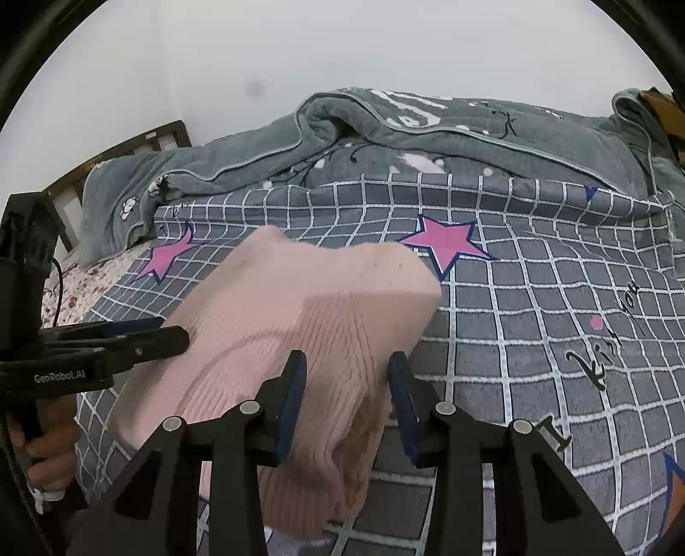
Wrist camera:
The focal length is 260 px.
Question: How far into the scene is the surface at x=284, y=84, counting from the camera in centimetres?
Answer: 66.0 centimeters or so.

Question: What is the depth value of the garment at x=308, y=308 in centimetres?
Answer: Close to 16.8 centimeters.

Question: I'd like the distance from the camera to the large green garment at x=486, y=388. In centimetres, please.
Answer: I don't see the large green garment anywhere in the frame.

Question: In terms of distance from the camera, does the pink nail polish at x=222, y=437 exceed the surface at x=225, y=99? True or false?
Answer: No pink nail polish in view, so I can't say.

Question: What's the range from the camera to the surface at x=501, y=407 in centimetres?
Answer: I'd estimate 14.2 centimeters.

